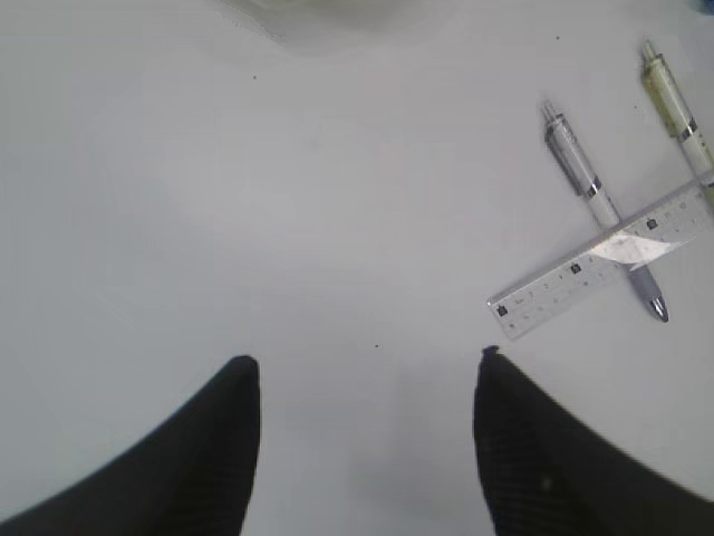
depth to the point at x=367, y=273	33.1 cm.
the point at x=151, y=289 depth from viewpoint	33.1 cm.
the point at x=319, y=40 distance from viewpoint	33.6 cm.
